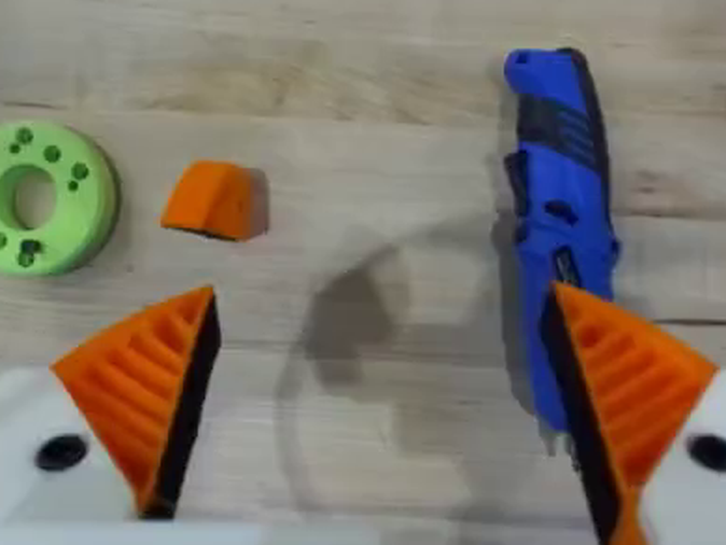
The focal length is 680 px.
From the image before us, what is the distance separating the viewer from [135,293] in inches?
15.87

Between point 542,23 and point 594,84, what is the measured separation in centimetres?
5.6

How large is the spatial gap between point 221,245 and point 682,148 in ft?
0.891

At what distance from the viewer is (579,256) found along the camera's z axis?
13.73 inches

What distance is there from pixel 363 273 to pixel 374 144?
7.5cm

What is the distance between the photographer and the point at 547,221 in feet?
1.158

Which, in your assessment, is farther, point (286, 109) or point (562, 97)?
point (286, 109)

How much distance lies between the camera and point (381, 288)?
1.297 ft

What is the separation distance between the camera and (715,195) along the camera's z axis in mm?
387

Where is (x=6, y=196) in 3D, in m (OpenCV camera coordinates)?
(-0.207, -0.044, 0.397)

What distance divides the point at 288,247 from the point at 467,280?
0.106m

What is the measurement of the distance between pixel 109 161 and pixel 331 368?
0.589 feet

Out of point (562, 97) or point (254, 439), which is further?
point (254, 439)

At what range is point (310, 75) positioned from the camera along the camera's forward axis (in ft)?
1.313

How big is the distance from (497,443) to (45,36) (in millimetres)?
359

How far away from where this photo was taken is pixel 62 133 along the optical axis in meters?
0.386

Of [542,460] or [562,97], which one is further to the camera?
[542,460]

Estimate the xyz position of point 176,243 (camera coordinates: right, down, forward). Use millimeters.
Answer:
(-110, -17, 402)

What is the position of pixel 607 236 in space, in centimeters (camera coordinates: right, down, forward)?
(12.8, -1.9, 35.5)

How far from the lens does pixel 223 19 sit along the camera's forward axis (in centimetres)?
40.4

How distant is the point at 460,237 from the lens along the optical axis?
1.291 ft
